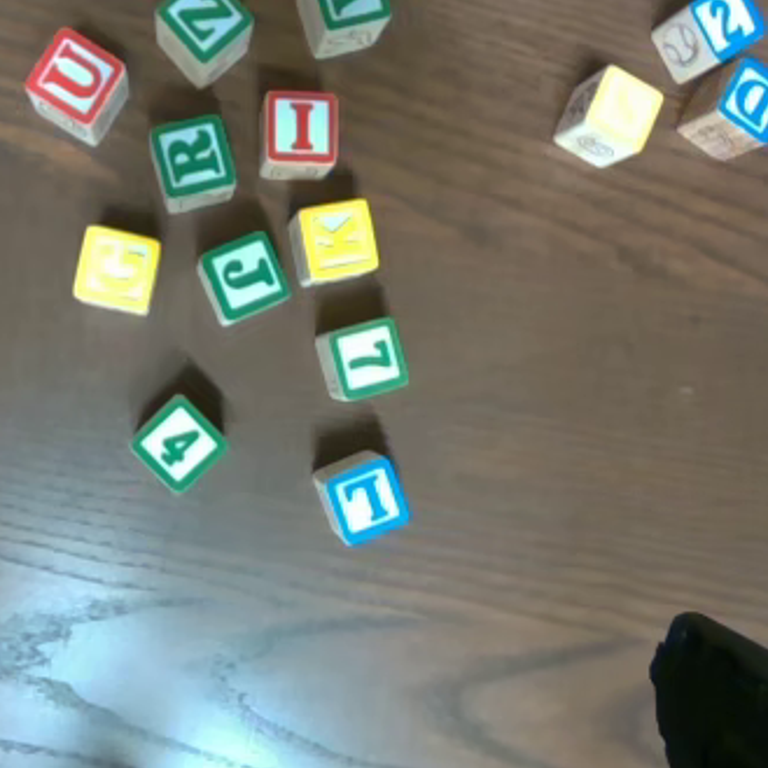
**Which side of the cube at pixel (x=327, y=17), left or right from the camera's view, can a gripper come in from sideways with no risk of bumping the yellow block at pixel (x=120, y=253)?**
right

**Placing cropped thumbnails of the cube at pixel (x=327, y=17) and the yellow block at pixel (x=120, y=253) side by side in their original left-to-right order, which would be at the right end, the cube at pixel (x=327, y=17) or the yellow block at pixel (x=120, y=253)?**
the cube

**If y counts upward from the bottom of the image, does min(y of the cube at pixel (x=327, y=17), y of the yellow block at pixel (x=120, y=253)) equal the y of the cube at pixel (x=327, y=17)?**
no

